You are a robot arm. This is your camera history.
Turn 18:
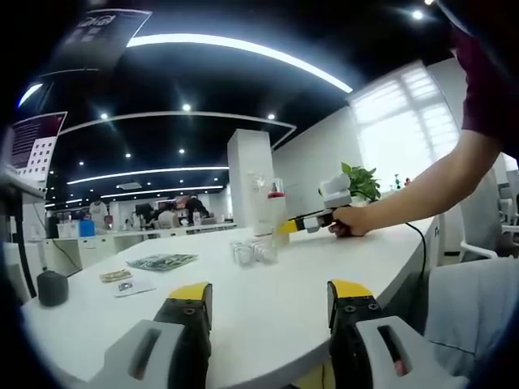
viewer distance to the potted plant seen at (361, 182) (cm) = 97.2
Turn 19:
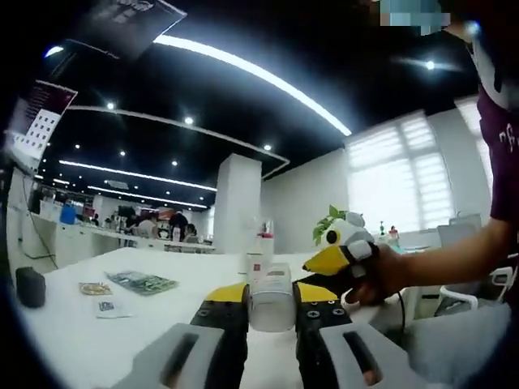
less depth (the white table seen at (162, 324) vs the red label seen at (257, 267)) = white table
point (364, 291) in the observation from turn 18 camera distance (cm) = 8.2
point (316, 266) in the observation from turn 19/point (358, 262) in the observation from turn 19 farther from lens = point (358, 262) in the observation from turn 19
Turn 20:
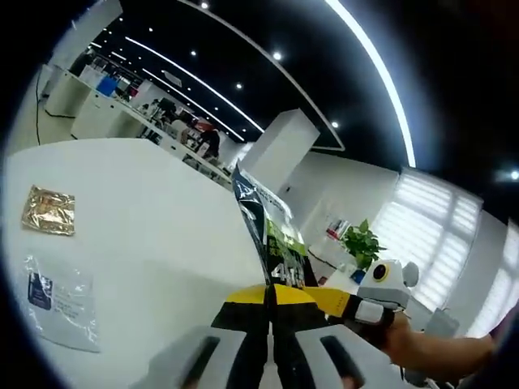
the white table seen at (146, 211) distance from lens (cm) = 19.0
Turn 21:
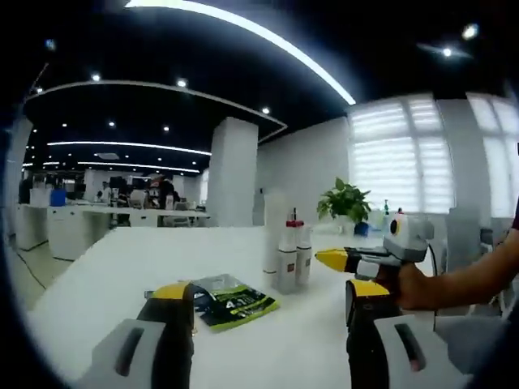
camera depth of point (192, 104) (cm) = 261.6
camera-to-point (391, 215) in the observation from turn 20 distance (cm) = 205.3
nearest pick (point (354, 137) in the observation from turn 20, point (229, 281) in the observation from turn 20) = point (229, 281) in the observation from turn 20
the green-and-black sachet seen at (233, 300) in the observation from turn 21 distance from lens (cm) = 23.6
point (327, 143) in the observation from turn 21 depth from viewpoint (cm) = 272.4
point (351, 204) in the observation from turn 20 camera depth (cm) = 264.8
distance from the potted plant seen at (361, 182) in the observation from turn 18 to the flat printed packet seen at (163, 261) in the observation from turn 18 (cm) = 109.0
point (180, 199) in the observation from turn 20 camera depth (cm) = 32.4
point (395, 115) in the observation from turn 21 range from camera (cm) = 173.1
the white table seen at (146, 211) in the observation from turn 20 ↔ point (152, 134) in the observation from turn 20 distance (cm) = 320.9
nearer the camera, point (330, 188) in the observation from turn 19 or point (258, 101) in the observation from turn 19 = point (258, 101) in the observation from turn 19
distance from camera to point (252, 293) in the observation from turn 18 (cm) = 16.3
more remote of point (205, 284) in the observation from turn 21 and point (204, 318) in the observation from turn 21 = point (205, 284) in the observation from turn 21
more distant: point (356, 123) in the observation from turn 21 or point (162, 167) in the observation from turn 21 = point (162, 167) in the observation from turn 21
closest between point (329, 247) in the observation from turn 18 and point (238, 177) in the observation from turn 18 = point (329, 247) in the observation from turn 18
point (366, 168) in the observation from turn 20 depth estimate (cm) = 275.0
